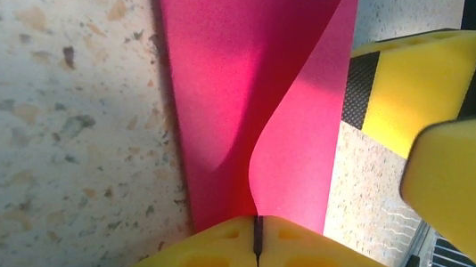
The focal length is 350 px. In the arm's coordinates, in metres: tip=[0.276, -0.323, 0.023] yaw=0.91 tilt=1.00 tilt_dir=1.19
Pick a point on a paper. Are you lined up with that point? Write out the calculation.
Paper: pixel (258, 26)
Where the gripper would land if it went straight down: (223, 221)
Error right in the picture ~ 0.007 m
Error up in the picture ~ 0.055 m
Picture right, in the arm's axes = (cos(yaw), sin(yaw)) = (cos(0.91), sin(0.91)) = (0.614, 0.790)
Picture up, in the arm's axes = (-sin(yaw), cos(yaw)) = (-0.790, 0.614)
Move = error right * picture right + error up * picture up = 0.007 * (0.614, 0.790) + 0.055 * (-0.790, 0.614) = (-0.039, 0.039) m
Goal = tip + move = (0.276, -0.323) + (-0.039, 0.039) = (0.237, -0.284) m
Distance to move = sqrt((-0.039)**2 + 0.039**2) = 0.055 m
Lined up (within 0.02 m)? 0.055 >= 0.02, so no
